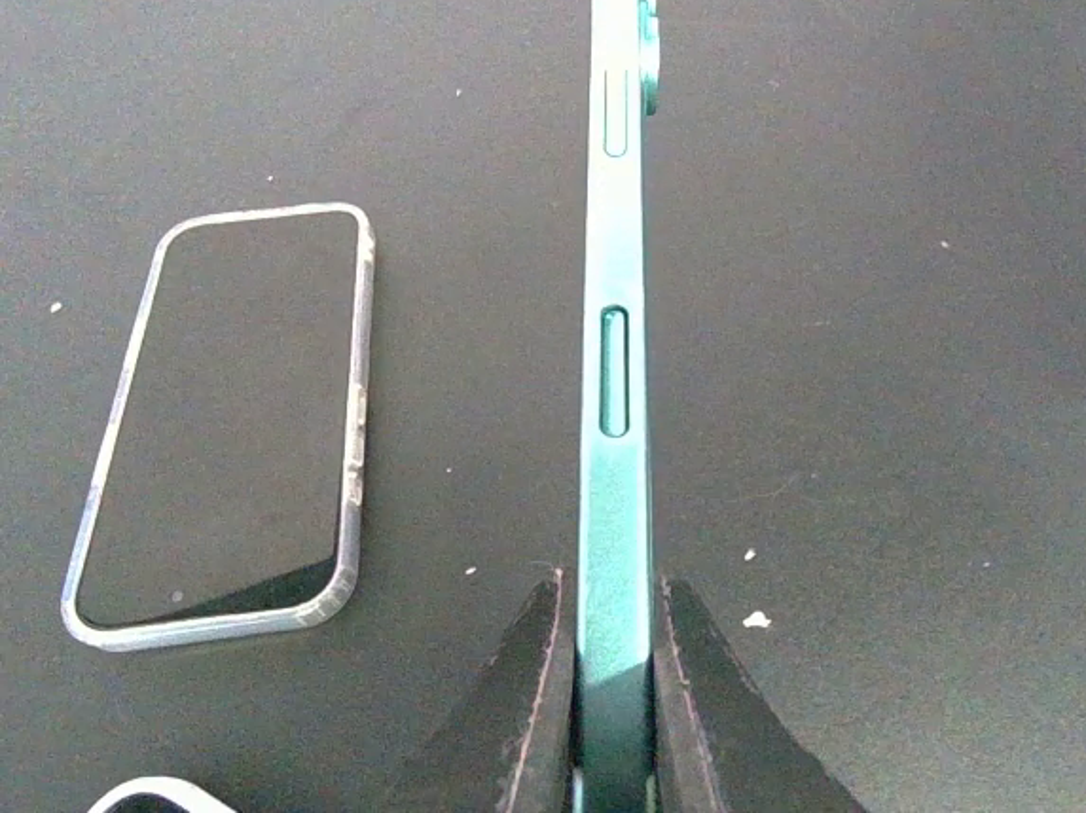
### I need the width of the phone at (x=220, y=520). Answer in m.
0.080 m

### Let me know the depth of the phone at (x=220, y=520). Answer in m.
0.209 m

